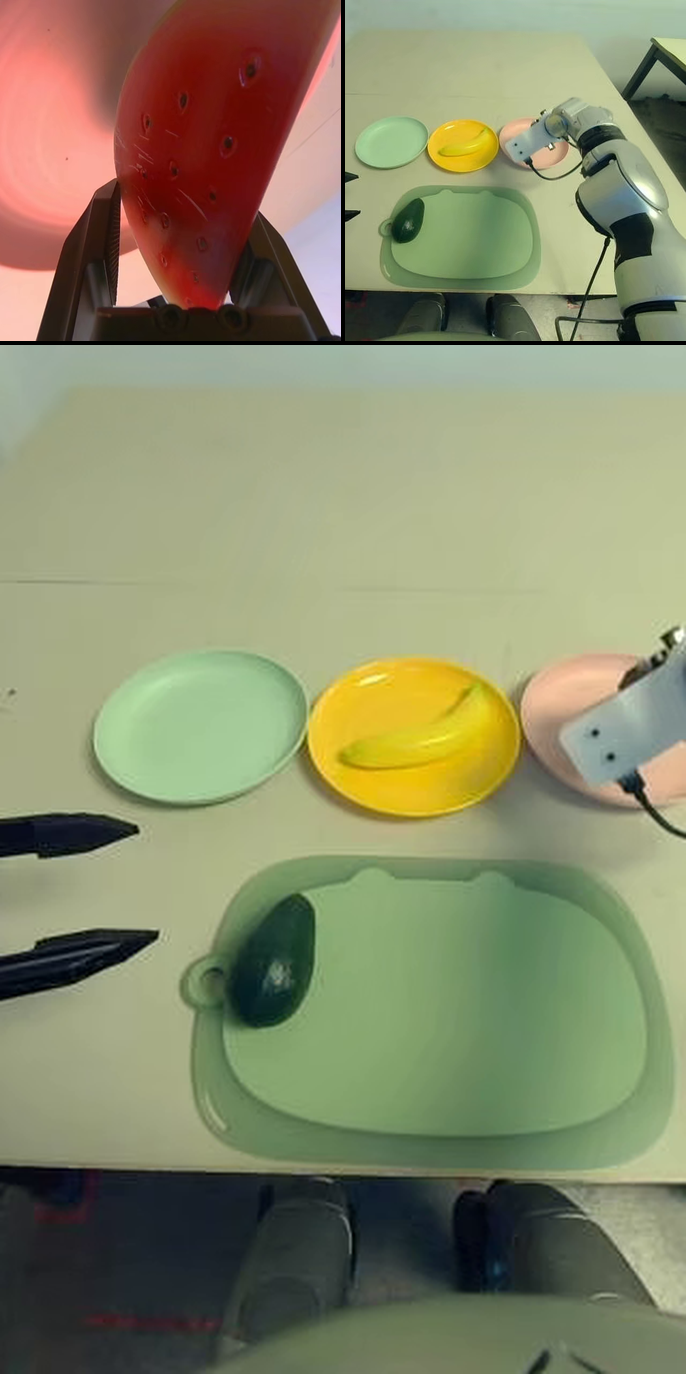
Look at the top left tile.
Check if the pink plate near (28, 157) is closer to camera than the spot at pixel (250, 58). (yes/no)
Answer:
No.
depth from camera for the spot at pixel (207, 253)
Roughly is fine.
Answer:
9 cm, roughly.
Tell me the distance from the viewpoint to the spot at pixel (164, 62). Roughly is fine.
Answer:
I'd say 8 cm.
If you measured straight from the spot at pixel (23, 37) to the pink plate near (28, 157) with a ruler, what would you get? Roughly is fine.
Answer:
Just about 5 cm.
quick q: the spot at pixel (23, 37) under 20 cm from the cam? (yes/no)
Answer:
Yes.
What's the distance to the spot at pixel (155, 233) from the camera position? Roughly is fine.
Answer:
About 11 cm from the camera.
